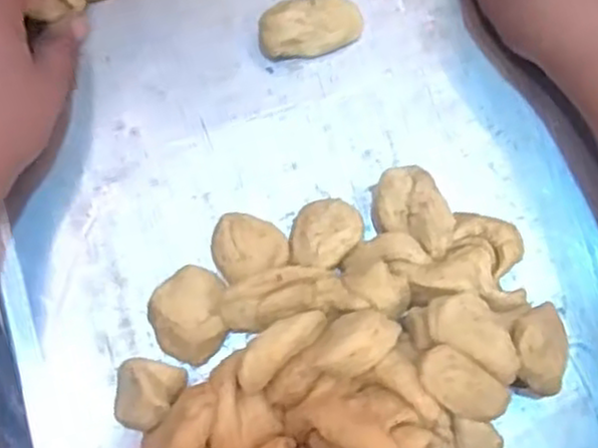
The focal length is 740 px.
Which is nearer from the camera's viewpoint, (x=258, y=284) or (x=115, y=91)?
(x=258, y=284)

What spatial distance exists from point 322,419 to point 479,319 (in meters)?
0.08

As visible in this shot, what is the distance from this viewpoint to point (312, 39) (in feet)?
1.29

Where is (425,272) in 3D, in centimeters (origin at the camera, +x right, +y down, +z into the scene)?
(5.9, 2.3, 34.5)

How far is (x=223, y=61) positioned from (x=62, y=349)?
17.1 centimetres

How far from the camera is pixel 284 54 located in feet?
1.29

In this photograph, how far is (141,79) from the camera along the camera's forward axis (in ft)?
1.30

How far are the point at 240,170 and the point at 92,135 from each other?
7.8 centimetres

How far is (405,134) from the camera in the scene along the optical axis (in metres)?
0.40

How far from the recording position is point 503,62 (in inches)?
15.96

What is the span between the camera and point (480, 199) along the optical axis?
389mm

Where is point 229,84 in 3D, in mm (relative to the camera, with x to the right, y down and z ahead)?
(-37, -74, 400)

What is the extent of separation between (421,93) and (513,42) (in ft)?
0.17

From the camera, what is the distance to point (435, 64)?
0.40 m

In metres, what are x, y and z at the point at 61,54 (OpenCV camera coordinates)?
(-0.116, -0.083, 0.365)

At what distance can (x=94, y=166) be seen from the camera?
38.2 centimetres

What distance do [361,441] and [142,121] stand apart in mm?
199

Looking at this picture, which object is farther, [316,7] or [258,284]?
[316,7]

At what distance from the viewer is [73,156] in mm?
383
